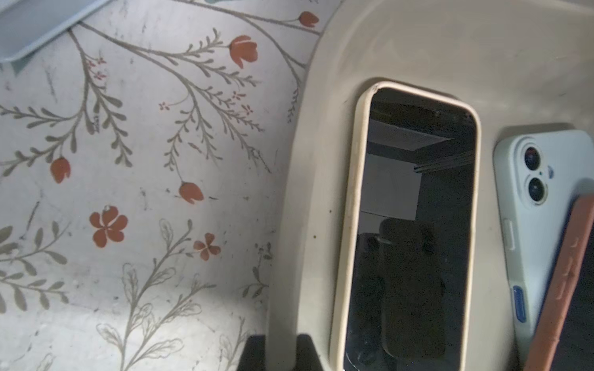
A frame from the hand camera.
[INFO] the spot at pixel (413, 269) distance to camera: 139 millimeters
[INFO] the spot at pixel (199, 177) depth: 129 millimeters
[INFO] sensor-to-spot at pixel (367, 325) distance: 130 millimeters
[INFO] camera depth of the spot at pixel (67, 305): 108 millimeters
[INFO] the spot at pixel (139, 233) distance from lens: 119 millimeters
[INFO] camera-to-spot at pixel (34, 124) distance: 110 millimeters
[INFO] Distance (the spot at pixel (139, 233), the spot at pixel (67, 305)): 42 millimeters
